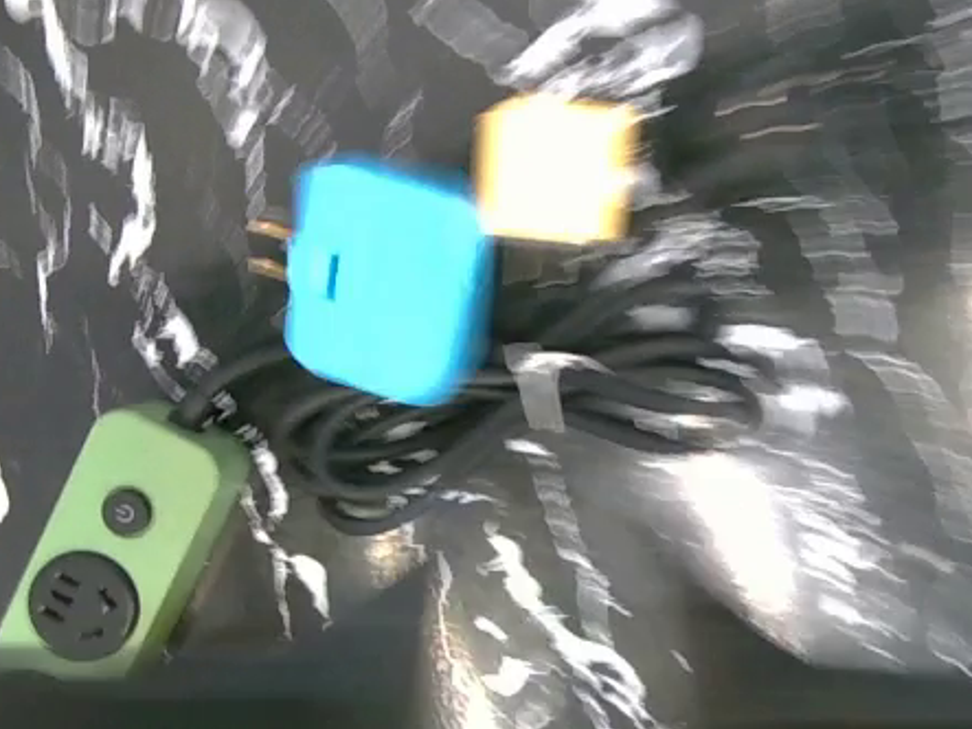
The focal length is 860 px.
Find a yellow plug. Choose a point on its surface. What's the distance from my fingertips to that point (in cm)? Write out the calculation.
Where the fingertips would meet: at (556, 523), depth ≈ 14.9 cm
Yellow plug: at (558, 170), depth ≈ 28.1 cm
Ahead = object depth - fingertip depth = 28.1 - 14.9 = 13.2 cm
Right of the fingertips ≈ -0.1 cm
Down from the fingertips ≈ -9.9 cm
Distance = √(ahead² + right² + down²) = √(13.2² + (-0.1)² + (-9.9)²) = 16.5 cm
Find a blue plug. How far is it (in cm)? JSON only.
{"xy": [385, 282], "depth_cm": 24.9}
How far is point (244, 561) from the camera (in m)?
0.313
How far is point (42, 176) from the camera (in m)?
0.302
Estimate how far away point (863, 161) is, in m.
0.308
